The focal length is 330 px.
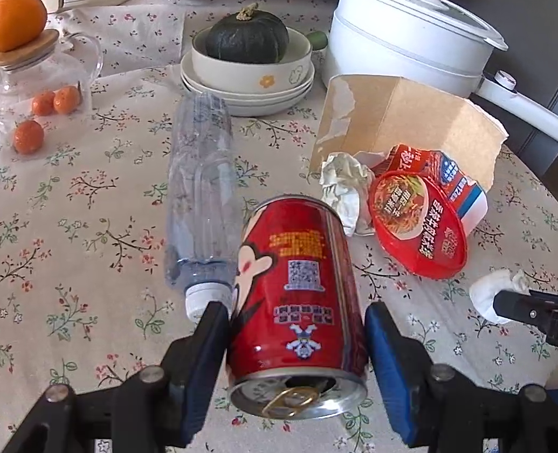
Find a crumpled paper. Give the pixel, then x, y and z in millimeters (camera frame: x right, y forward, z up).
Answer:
[345,190], at (54, 265, 30)

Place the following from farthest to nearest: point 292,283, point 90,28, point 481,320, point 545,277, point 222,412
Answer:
1. point 90,28
2. point 545,277
3. point 481,320
4. point 222,412
5. point 292,283

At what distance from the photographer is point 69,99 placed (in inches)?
13.52

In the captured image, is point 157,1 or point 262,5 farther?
point 262,5

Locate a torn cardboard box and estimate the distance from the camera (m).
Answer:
[407,125], 0.298 m

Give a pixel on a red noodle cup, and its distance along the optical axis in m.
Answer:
(423,225), 0.287 m

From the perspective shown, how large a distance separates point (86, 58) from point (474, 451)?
0.576 m

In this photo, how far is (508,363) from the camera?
0.229 m

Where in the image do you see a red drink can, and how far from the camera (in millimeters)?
(296, 298), 102 millimeters

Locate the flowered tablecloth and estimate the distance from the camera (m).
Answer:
[94, 265], 0.244 m

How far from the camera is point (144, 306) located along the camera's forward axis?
23.2cm

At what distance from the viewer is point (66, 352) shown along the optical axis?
19.7cm

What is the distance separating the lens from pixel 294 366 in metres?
0.089

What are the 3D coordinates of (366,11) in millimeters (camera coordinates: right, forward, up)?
(97, 312, 247)

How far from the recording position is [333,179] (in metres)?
0.262

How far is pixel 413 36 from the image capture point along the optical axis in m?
0.298

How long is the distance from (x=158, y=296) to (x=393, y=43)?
1.141 ft

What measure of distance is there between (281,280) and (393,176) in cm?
23.3

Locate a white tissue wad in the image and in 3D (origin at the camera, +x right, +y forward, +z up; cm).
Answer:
[486,295], at (14.7, 19.9, -5.0)

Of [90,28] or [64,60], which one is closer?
[64,60]

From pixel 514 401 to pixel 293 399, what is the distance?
6.9 centimetres

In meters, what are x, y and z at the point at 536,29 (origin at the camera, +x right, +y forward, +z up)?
(0.480, 0.397, 0.376)

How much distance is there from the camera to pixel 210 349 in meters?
0.091
